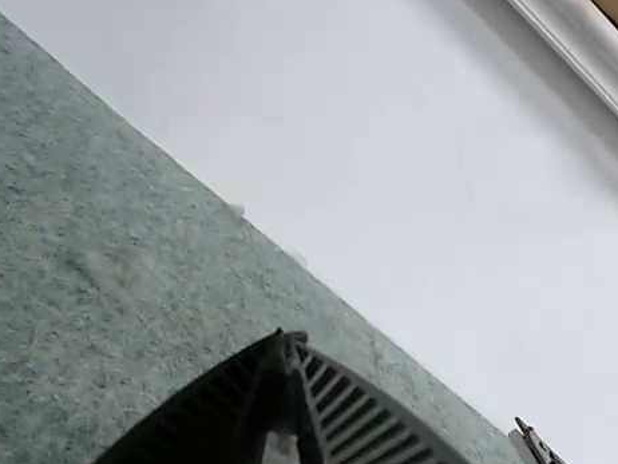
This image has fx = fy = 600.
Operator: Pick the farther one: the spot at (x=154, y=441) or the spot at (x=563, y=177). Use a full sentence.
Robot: Comparing the spot at (x=154, y=441) with the spot at (x=563, y=177), the object at greater depth is the spot at (x=563, y=177).
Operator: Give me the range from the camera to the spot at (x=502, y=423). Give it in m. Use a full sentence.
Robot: As far as I can tell, the spot at (x=502, y=423) is 0.526 m from the camera.
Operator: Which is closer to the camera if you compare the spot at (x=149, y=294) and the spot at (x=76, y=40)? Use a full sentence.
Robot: Between the spot at (x=149, y=294) and the spot at (x=76, y=40), the lens is nearest to the spot at (x=149, y=294).
